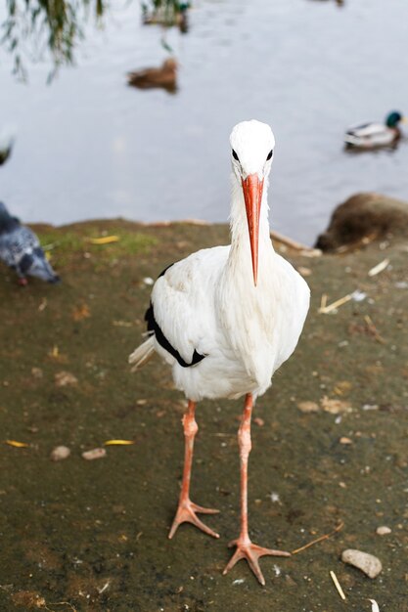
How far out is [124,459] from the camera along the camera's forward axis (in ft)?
15.9

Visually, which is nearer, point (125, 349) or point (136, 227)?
point (125, 349)

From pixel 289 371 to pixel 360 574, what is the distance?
6.19 ft

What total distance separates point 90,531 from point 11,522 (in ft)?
1.47

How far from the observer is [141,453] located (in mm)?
4895

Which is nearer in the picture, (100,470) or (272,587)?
(272,587)

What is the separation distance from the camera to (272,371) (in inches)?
146

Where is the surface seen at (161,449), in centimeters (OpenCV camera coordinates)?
(-27, 93, 494)

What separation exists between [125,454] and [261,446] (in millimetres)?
885

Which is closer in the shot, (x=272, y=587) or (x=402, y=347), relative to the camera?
(x=272, y=587)

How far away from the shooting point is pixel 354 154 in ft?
41.2

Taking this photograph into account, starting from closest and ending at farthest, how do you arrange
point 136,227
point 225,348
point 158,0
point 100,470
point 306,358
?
point 225,348 → point 100,470 → point 306,358 → point 158,0 → point 136,227

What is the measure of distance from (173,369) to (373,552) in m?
1.48

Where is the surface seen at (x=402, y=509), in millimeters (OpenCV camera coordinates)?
(1152, 1184, 4410)

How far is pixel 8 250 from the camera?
21.6 feet

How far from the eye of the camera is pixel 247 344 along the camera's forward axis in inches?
140

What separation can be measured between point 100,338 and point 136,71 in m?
10.4

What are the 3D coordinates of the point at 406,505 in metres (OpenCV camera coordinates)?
(1.18, 1.17, 4.43)

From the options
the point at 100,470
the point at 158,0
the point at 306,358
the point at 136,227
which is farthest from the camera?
the point at 136,227

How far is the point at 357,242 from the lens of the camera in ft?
27.6

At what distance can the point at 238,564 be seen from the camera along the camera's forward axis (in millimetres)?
4098

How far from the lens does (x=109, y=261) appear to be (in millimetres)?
7152

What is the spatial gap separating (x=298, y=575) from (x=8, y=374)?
2.66 meters
